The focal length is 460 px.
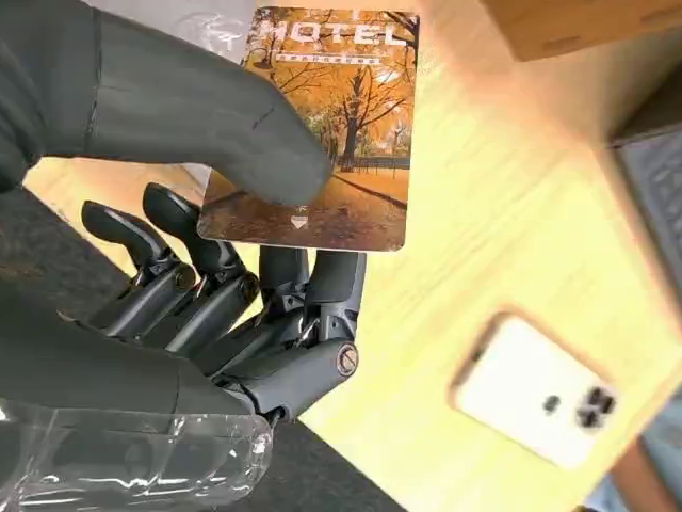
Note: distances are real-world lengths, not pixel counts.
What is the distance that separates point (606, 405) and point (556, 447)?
0.056 m

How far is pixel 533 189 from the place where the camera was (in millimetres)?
332

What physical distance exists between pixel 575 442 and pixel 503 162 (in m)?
0.243

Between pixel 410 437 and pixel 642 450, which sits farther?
pixel 642 450

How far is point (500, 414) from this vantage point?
1.144ft

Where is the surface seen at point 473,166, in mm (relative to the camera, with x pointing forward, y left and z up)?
(309, -87, 59)

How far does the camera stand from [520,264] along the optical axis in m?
0.342

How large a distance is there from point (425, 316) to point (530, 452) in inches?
6.50

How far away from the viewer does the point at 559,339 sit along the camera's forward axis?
1.221 ft

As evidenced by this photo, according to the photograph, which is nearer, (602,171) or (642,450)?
(602,171)

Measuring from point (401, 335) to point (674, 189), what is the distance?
9.81 inches

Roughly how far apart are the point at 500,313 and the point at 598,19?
0.635 feet

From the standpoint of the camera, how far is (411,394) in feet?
1.070

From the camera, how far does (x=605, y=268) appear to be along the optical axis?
0.376 meters

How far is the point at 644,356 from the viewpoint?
415 mm

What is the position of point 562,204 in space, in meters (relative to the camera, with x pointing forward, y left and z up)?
(0.345, -0.162, 0.038)

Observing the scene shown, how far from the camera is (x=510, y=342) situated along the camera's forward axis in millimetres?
338

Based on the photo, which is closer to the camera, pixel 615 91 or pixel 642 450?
pixel 615 91

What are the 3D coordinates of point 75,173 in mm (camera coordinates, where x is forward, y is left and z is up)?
(216, 128, 40)

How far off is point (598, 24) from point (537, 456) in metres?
0.318

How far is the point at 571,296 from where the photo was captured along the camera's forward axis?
1.206 ft
